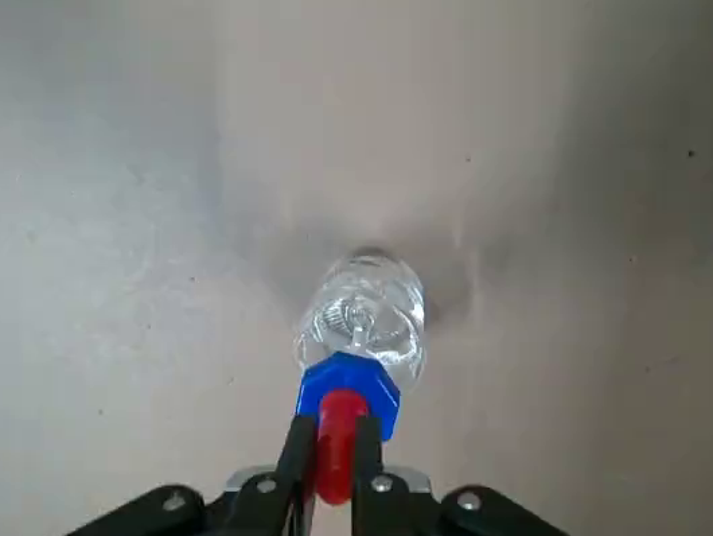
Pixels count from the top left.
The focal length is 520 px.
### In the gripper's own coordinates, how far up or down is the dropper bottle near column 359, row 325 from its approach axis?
up: 2.1 cm

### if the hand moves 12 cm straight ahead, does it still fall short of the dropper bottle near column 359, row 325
no

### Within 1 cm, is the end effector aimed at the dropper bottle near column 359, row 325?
no

